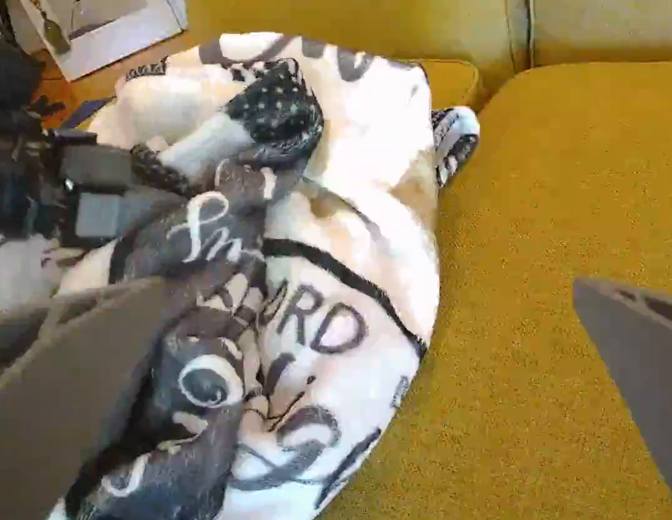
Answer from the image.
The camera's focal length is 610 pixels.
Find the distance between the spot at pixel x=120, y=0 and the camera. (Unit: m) Approx. 3.591 m
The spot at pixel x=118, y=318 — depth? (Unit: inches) Approx. 4.0 in
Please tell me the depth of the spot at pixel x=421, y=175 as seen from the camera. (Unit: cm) Approx. 40.2 cm
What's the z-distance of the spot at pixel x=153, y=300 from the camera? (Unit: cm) Approx. 11.1 cm
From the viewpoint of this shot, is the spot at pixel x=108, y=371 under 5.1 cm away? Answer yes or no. No
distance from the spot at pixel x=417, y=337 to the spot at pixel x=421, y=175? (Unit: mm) Approx. 109 mm
